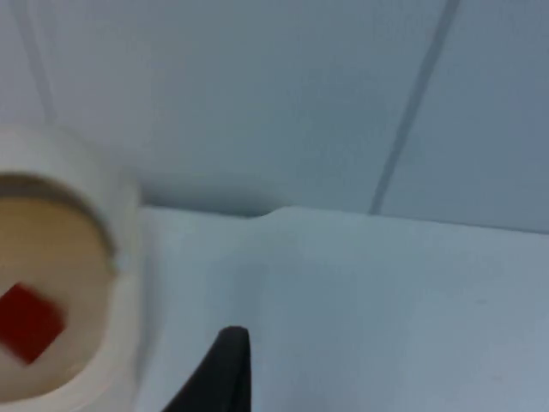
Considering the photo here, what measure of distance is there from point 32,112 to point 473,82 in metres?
0.483

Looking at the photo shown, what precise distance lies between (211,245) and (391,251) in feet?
0.730

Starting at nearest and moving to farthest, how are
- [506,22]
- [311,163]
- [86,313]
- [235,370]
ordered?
[235,370] < [86,313] < [506,22] < [311,163]

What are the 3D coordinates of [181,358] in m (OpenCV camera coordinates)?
(-0.096, 0.143, 0.546)

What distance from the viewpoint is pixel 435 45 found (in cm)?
49.0

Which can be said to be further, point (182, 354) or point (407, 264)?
point (407, 264)

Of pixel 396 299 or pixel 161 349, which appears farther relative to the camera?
pixel 396 299

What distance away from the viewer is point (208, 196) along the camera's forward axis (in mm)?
691

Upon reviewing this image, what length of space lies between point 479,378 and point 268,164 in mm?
332

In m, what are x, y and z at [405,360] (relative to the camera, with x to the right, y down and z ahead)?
(0.140, 0.148, 0.557)

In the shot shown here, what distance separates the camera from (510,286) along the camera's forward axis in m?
0.624

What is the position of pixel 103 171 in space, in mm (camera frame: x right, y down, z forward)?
(-135, -40, 417)

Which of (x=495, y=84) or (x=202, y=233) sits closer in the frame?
(x=495, y=84)

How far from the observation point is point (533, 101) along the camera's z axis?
20.74 inches

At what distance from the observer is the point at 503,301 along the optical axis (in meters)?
0.610

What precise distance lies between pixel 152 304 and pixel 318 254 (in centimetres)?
20.5

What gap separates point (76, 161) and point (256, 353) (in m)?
0.278

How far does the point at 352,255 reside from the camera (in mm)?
640

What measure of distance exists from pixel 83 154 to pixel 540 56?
1.355 feet

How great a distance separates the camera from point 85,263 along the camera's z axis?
409 mm

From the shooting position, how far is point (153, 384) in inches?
20.76

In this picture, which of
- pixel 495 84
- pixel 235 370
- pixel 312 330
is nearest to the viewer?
pixel 235 370

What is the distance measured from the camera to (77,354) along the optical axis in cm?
39.4
